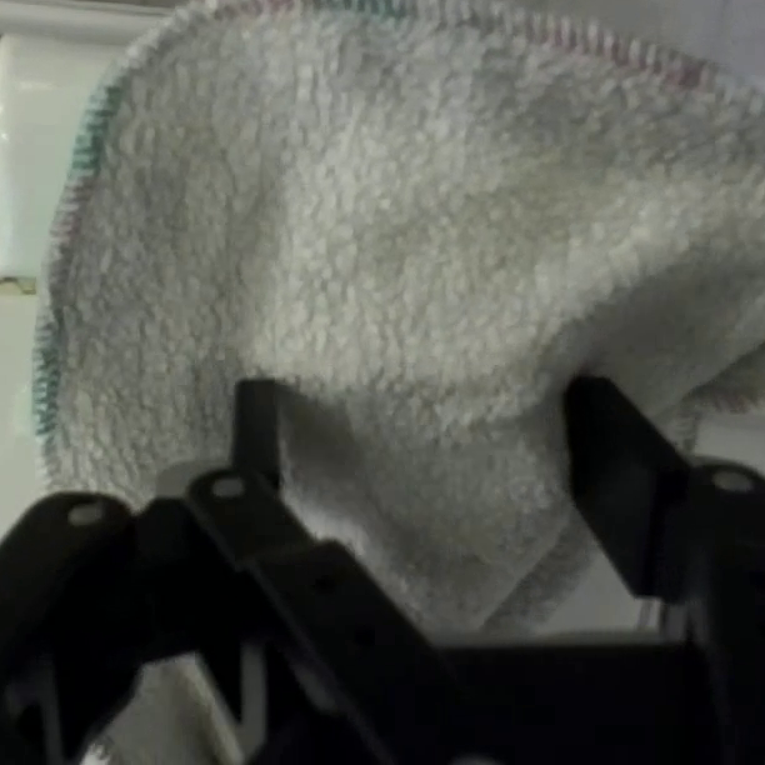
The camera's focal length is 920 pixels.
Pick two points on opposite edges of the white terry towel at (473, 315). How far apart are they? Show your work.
True span ≈ 13.3 cm
Endpoints: (68, 185), (763, 408)
Span in the image = √((763 − 68)² + (408 − 185)²) = 730 px
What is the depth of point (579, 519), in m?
0.170
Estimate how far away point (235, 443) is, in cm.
14.0
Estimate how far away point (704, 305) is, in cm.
15.8
